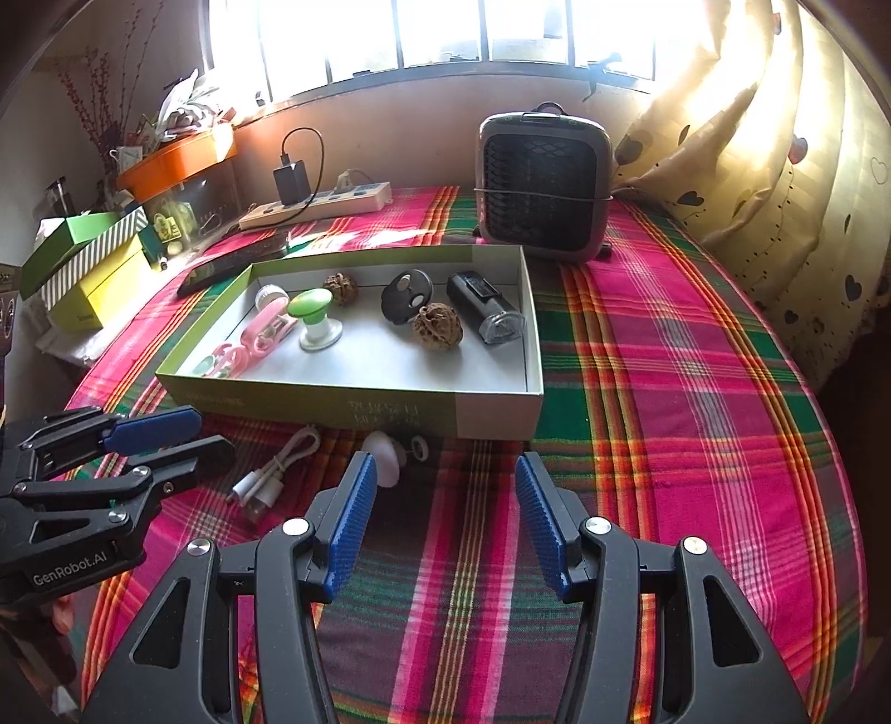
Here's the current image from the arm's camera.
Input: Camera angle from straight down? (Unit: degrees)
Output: 46 deg
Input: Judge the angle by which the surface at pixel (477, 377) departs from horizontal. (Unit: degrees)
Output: 1 deg
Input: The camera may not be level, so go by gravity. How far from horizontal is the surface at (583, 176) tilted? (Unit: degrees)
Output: 83 deg
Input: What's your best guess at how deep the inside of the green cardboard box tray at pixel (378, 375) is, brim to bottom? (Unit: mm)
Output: 35 millimetres
